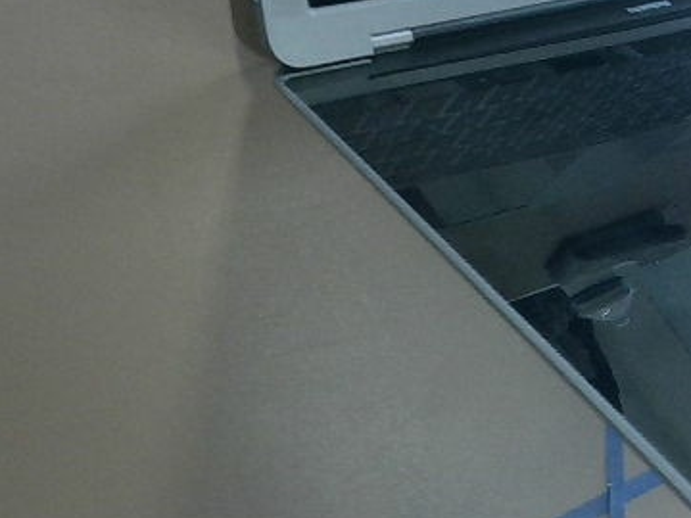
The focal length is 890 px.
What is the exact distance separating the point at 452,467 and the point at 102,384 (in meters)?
0.135

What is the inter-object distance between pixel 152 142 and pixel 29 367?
0.221ft

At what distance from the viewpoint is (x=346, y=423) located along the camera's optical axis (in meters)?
0.297

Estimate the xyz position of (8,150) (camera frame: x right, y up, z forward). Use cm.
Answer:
(-8.4, 2.7, 22.5)

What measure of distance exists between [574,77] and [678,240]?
82 millimetres

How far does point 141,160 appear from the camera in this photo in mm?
242

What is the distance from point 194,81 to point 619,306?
12.9 centimetres

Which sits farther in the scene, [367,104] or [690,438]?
[367,104]

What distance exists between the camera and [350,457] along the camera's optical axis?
0.301 meters

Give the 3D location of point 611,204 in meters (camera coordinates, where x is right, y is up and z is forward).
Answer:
(0.064, 0.013, 0.214)

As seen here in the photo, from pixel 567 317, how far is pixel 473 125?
77mm

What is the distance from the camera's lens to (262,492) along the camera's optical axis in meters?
0.286

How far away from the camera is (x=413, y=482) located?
317 mm

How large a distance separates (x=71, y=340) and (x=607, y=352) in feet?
0.467

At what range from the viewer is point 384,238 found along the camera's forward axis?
0.950 ft

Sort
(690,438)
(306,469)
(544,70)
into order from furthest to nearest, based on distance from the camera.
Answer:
1. (306,469)
2. (544,70)
3. (690,438)

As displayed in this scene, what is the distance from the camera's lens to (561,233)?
0.203 metres

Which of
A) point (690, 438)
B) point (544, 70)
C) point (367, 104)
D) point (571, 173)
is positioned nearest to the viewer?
point (690, 438)

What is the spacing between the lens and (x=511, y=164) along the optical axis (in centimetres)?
22.6

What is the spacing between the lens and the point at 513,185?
218 millimetres

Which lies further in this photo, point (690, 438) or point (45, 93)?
point (45, 93)

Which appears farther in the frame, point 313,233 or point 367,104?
point 313,233

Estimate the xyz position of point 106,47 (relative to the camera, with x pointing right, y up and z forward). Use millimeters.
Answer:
(-62, 55, 231)
